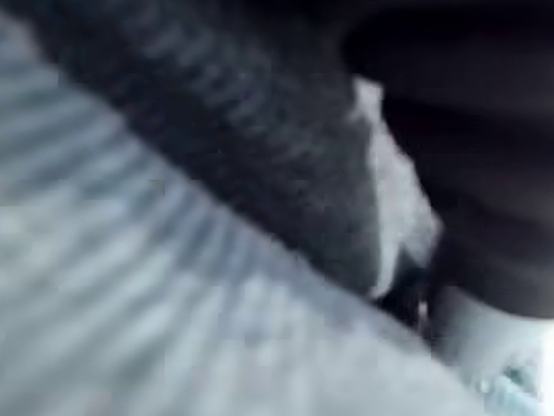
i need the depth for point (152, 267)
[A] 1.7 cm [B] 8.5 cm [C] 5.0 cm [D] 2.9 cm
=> B
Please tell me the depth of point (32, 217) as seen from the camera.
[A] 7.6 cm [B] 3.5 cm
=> A
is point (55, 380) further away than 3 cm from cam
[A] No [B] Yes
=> B
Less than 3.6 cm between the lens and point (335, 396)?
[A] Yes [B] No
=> B
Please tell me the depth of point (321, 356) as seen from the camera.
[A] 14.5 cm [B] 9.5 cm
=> B
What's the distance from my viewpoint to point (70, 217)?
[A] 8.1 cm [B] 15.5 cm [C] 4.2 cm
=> A
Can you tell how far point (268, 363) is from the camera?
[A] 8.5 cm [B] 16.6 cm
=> A
